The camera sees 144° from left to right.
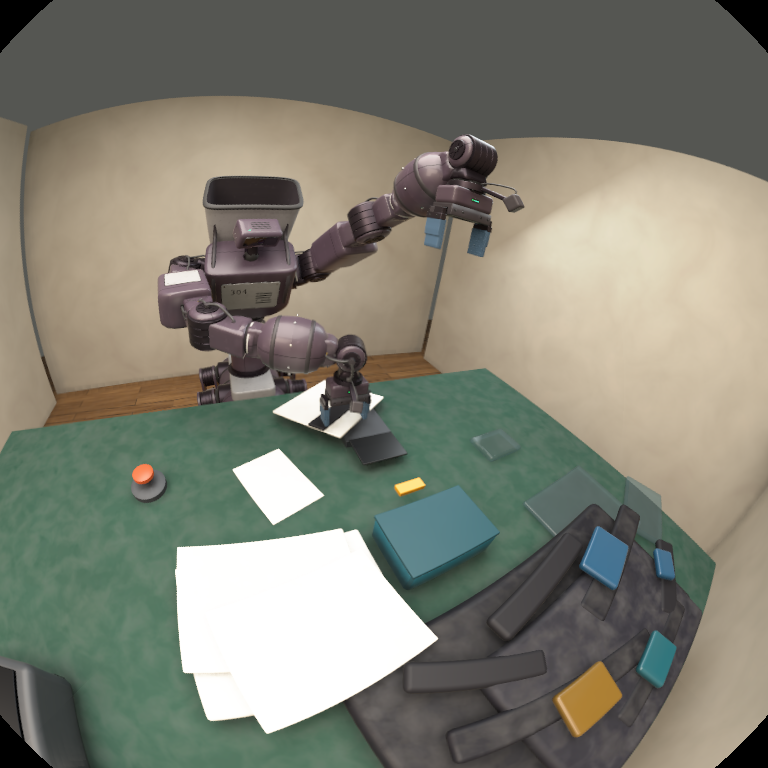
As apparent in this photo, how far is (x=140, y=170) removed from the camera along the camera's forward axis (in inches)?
48.70

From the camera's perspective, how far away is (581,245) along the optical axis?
4.841ft

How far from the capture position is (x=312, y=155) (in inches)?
70.06

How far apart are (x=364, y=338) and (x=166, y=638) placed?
8.938 ft

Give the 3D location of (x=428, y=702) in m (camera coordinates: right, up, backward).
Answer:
(0.060, -0.429, -0.247)

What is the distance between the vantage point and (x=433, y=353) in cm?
298.3

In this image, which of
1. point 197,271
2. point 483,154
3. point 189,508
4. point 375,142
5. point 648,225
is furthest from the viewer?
point 375,142

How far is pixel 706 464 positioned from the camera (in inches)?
35.97

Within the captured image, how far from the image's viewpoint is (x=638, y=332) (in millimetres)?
1263

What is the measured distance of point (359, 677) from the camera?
10.60 inches

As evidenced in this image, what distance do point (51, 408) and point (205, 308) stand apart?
2423 mm

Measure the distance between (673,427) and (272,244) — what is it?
2.04m

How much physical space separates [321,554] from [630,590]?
604mm

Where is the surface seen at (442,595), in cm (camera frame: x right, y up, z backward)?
(10.4, -37.4, -44.5)

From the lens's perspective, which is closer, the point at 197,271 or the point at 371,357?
the point at 197,271

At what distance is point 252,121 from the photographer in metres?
1.44

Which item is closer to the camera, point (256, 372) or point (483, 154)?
point (483, 154)

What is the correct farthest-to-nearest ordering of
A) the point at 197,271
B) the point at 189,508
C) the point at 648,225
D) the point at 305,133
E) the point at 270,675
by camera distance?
the point at 305,133, the point at 648,225, the point at 197,271, the point at 189,508, the point at 270,675

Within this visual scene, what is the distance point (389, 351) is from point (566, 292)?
182.7 cm

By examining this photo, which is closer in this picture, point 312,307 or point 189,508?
point 189,508

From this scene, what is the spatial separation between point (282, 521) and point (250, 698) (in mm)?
351

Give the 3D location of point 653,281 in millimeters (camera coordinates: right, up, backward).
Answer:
(1446, 550, -1122)

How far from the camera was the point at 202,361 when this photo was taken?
2209mm
